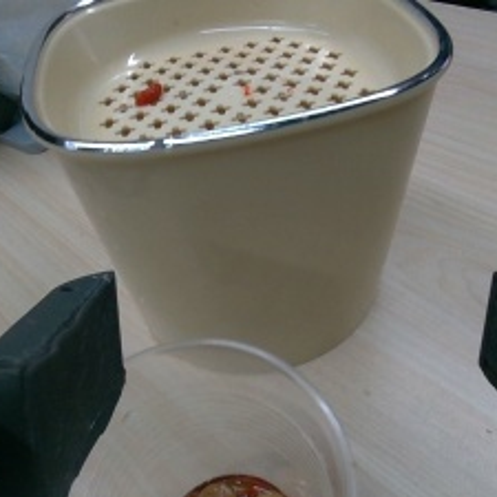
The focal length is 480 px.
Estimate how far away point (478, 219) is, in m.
0.28
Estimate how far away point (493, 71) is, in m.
0.40
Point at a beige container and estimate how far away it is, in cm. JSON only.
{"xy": [228, 113], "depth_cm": 18.4}
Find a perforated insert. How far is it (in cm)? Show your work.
Position in the image: (252, 80)
Endpoints: (99, 109), (351, 60)
Apparent span = sqrt((351 - 99)^2 + (109 - 60)^2) = 257 px
Physical span: about 10.8 cm
Distance from the camera = focal length * physical span / apparent span = 480 * 10.8 / 257 = 20.2 cm
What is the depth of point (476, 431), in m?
0.20
